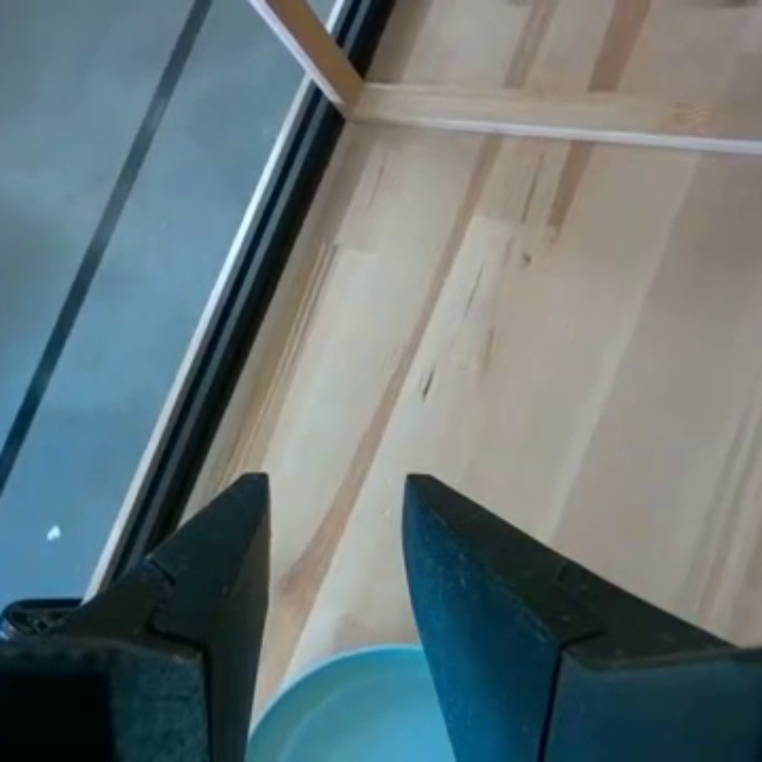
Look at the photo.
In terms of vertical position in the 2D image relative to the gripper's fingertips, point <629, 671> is further down.
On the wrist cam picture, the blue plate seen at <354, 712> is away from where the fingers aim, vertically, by 18.1 cm down.
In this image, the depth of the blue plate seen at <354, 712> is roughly 29.9 cm.
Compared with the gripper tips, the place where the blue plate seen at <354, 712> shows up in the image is lower.
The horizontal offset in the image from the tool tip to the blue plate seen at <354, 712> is 2.1 cm to the right.
